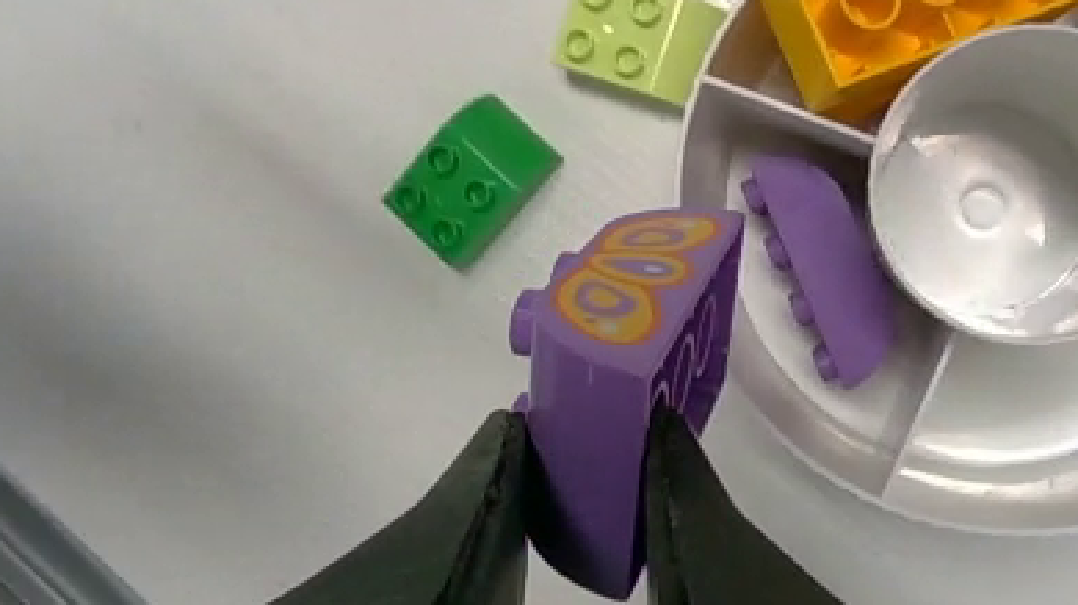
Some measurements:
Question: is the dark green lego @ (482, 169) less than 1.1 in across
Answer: No.

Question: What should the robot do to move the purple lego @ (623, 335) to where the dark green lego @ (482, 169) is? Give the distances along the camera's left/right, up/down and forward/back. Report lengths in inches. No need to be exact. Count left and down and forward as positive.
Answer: [+2, -2, +8]

